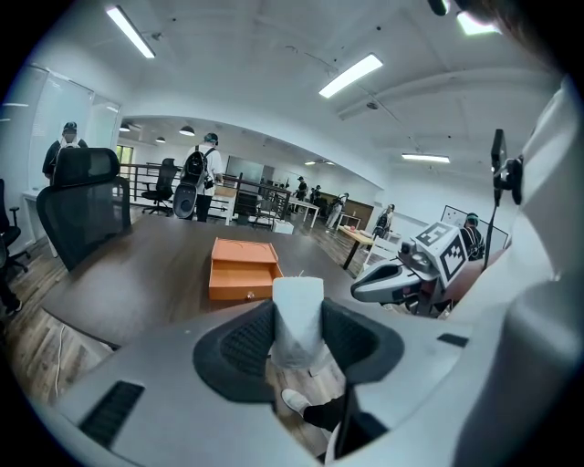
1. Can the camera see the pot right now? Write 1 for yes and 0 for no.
0
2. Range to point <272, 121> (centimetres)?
258cm
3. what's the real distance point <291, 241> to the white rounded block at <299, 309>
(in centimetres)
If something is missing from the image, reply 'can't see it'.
89cm
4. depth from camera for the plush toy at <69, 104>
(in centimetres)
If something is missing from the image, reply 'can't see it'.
can't see it
